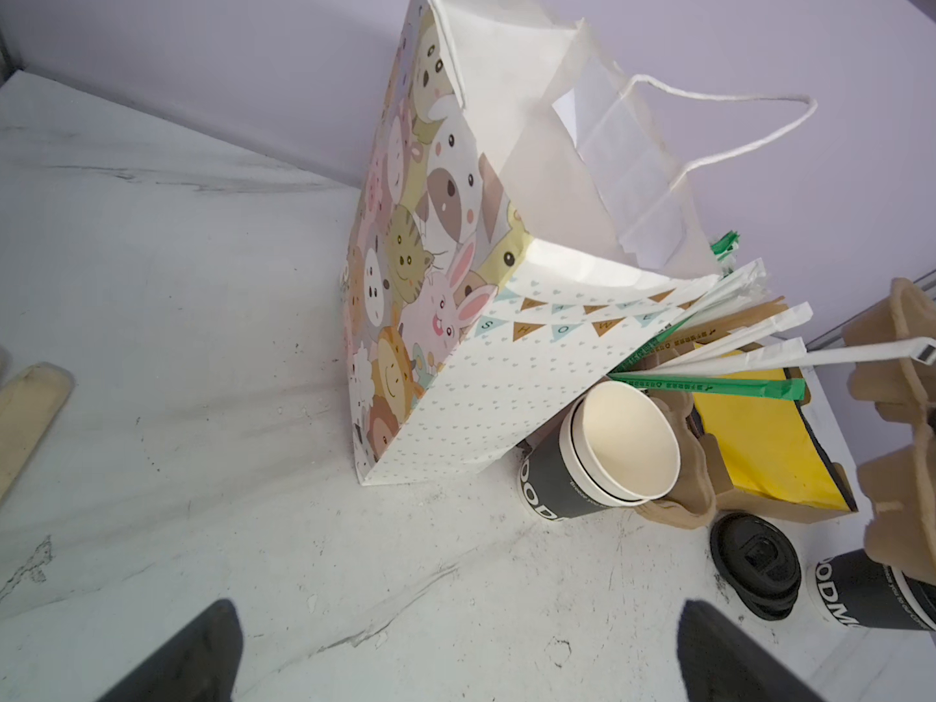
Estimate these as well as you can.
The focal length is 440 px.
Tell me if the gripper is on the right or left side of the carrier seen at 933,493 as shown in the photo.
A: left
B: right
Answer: A
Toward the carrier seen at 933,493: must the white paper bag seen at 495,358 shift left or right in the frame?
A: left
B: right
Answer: B
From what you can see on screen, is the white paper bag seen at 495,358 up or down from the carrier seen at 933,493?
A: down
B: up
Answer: B
